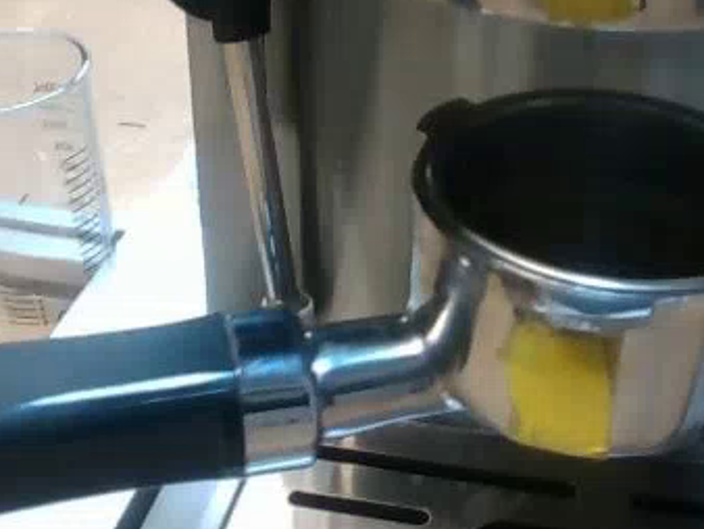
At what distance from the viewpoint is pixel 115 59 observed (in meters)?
0.629

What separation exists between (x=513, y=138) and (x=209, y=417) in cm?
7.3

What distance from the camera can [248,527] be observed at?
0.971 feet

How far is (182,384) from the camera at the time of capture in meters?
0.188

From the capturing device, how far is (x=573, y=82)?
0.264 m

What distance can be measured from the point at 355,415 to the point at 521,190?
2.09 inches

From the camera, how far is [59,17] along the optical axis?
67.2cm

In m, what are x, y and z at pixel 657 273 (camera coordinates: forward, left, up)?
(0.217, -0.052, -0.002)

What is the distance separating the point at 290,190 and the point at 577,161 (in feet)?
0.296

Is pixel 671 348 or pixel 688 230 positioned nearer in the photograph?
pixel 671 348

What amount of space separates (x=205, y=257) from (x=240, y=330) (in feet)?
0.409

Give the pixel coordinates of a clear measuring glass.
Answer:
[9, 167]

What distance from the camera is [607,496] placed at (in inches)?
11.73

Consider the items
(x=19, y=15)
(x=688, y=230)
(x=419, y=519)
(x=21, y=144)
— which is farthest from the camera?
(x=19, y=15)

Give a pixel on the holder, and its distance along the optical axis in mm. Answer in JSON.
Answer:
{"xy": [598, 303], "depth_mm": 176}

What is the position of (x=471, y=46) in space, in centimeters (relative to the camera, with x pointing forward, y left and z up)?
(26.5, -2.5, 4.5)

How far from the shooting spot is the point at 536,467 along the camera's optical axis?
1.007ft

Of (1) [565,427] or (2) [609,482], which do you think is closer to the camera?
(1) [565,427]

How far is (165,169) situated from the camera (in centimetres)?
54.0
